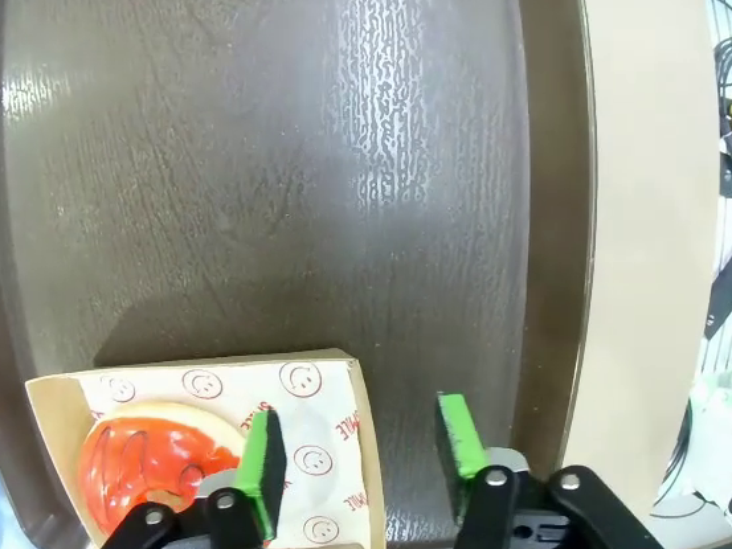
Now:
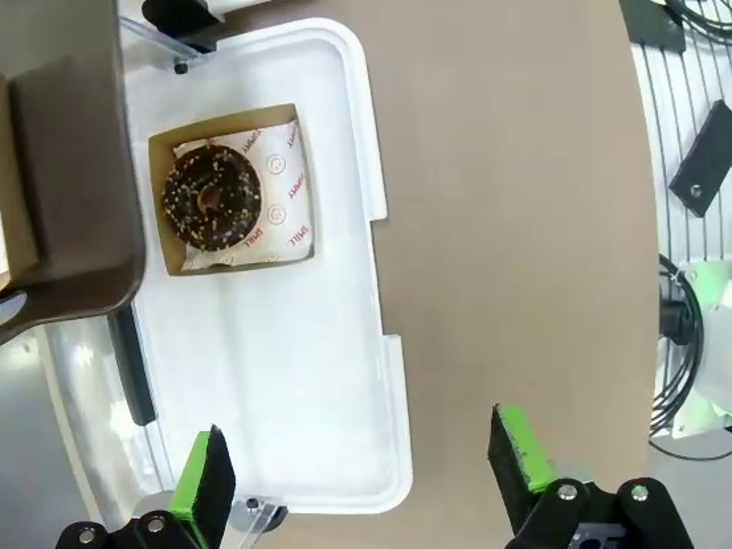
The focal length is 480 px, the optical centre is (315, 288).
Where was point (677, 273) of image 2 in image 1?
hidden
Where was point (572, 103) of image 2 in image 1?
[663, 293]
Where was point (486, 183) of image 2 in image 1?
[585, 358]
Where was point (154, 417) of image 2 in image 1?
out of view
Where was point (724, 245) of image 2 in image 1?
[719, 362]
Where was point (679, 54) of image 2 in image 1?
[726, 202]
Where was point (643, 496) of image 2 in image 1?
on the gripper
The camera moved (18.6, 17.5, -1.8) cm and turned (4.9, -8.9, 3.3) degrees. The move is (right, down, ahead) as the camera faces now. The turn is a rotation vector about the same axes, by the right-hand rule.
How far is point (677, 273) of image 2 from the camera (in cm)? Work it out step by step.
In image 1: hidden, so can't triangulate
Depth by eye ≈ 46.1 cm
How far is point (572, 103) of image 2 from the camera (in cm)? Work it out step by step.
In image 1: (663, 293)
Lens distortion: too large to triangulate
Depth by eye ≈ 35.3 cm
